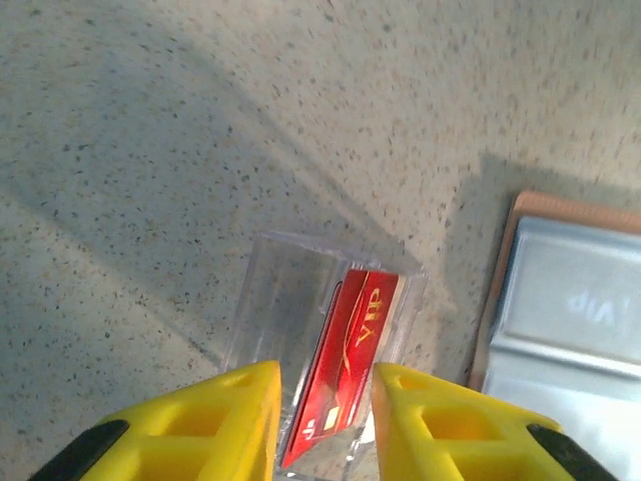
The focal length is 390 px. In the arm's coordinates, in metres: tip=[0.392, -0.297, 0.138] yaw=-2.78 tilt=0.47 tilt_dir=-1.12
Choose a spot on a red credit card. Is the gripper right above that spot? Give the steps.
Red credit card: at (344, 358)
Spot straight below the gripper: (334, 322)
Gap right in the image ~ 0.004 m
Gap up in the image ~ -0.021 m
Image right, in the arm's axes = (cos(yaw), sin(yaw)) = (cos(-2.78), sin(-2.78)) = (-0.935, -0.354)
Image up, in the arm's axes = (-sin(yaw), cos(yaw)) = (0.354, -0.935)
Move = gap right * image right + gap up * image up = 0.004 * (-0.935, -0.354) + (-0.021) * (0.354, -0.935) = (-0.011, 0.018) m
Goal = tip + move = (0.392, -0.297) + (-0.011, 0.018) = (0.381, -0.279) m
Length of the move = sqrt((-0.011)**2 + 0.018**2) = 0.021 m
Lined up (within 0.02 m)? 0.021 >= 0.02, so no
